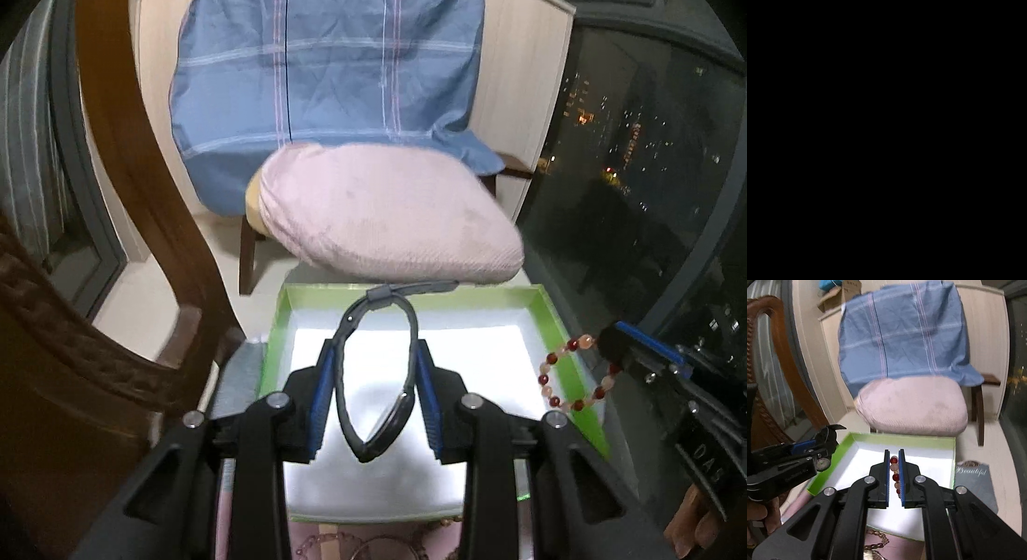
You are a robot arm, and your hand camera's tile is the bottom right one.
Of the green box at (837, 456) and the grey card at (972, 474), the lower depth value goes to the grey card.
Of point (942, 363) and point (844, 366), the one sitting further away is point (844, 366).
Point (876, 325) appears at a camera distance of 76.9 cm.
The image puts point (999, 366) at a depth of 64.0 cm.
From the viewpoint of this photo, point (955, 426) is 30.3 cm away.
